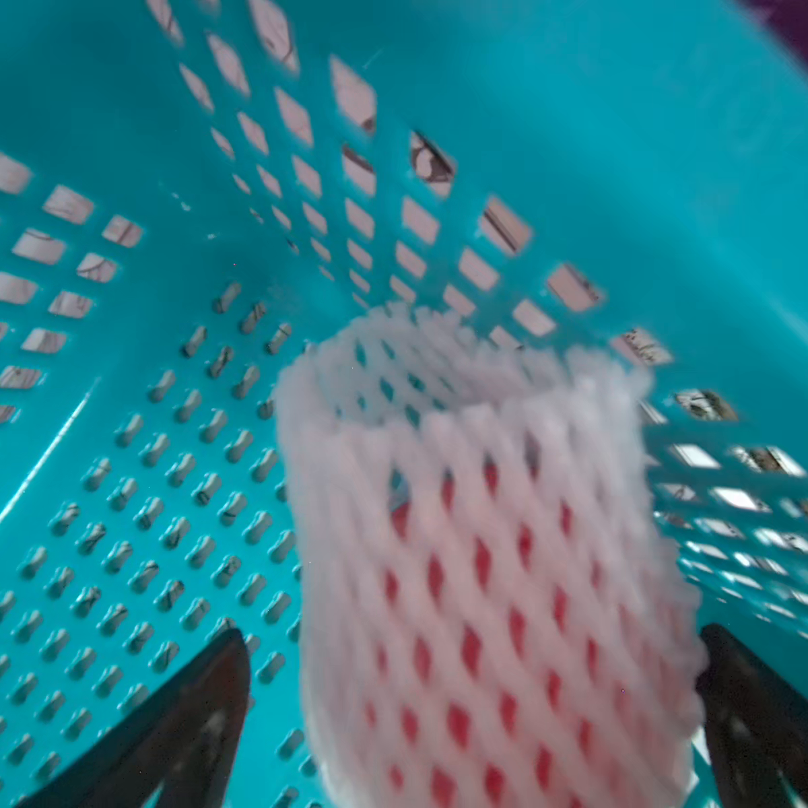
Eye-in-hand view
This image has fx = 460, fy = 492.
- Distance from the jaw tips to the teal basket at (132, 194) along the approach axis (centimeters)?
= 5
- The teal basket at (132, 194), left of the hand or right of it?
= left
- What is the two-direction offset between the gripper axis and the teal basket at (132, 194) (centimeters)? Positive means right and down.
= (-8, -8)
